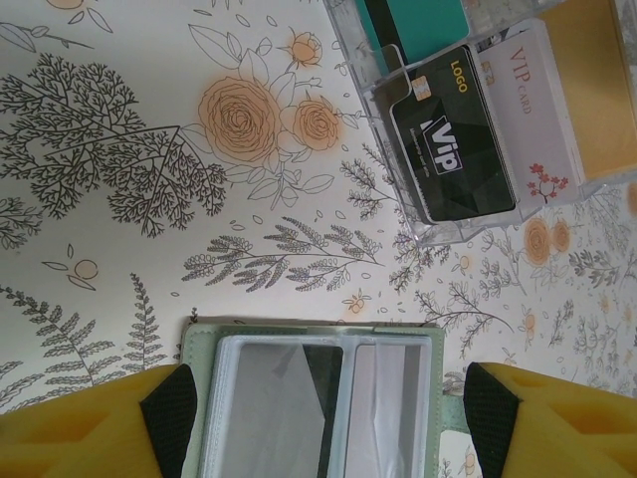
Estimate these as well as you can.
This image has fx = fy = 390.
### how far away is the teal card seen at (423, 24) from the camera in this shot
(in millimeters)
Somewhere near 199 mm.

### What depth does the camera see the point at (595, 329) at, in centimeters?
Looks like 36.8 cm.

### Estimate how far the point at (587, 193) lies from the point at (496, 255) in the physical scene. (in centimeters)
Roughly 8.9 cm in a straight line.

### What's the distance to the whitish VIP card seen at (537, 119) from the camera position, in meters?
0.193 m, roughly.

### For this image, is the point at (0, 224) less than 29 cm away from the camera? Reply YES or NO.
YES

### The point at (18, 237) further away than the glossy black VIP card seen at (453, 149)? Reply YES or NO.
NO

